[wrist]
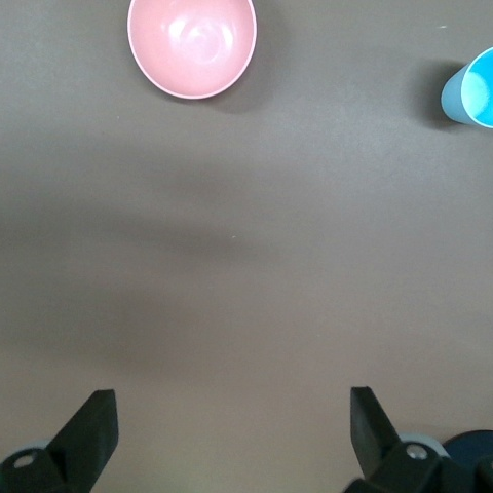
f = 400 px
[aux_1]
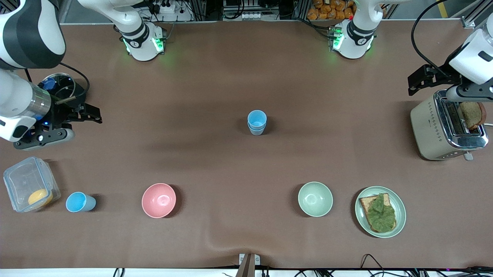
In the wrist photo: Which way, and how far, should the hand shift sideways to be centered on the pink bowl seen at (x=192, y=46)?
left: 6.4 centimeters
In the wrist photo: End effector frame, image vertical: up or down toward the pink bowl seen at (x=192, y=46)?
up
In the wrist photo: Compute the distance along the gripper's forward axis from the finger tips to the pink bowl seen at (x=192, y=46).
about 31.7 centimeters
